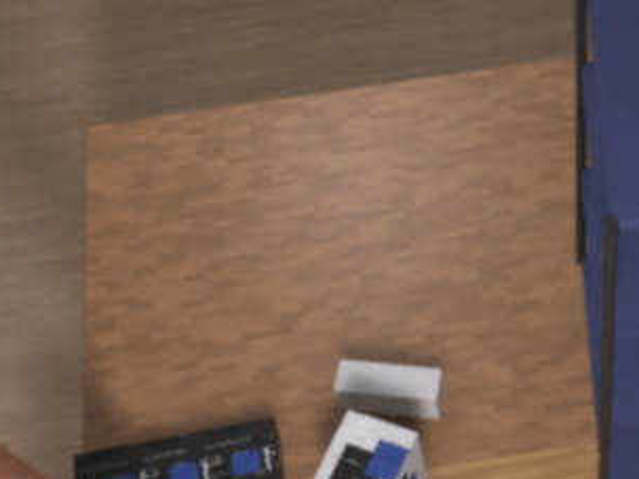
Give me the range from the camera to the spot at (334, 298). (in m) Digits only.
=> 1.55
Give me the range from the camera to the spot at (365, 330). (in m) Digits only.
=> 1.53
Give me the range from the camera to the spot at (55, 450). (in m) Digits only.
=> 2.56
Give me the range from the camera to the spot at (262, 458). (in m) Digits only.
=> 1.42
